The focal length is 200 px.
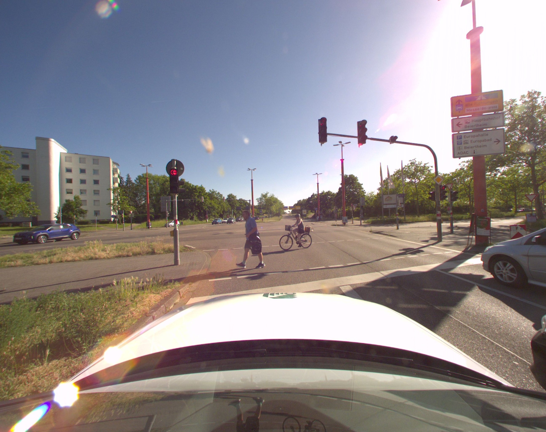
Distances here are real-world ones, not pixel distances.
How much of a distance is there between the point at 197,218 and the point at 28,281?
70.2 metres

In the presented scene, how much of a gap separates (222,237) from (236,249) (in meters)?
6.13

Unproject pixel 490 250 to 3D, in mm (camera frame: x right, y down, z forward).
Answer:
(4885, 794, 4660)

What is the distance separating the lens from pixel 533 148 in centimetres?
2409

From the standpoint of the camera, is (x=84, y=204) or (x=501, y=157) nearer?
(x=501, y=157)

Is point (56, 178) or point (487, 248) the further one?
point (56, 178)

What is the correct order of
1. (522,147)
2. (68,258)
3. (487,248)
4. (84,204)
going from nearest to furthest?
(487,248) < (68,258) < (522,147) < (84,204)

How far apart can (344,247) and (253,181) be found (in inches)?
1598

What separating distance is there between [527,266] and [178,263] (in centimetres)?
866

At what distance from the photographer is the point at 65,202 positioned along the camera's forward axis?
172ft

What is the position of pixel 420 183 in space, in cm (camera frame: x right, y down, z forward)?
(2522, -538, 3595)

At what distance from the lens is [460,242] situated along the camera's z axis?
1057cm

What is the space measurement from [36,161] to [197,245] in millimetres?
63434

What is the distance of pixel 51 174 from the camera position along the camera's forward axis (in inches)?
1902

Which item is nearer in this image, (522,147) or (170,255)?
(170,255)

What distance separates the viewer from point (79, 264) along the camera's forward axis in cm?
747

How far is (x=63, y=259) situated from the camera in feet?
27.1

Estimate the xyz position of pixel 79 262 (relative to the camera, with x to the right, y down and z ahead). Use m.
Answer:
(-7.79, 1.83, 8.06)

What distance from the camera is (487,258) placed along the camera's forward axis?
4802 mm

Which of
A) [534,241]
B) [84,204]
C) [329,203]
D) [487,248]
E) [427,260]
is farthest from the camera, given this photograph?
[329,203]

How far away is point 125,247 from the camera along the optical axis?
9860mm

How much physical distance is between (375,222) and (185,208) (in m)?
56.8

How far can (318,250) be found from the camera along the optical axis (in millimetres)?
9253
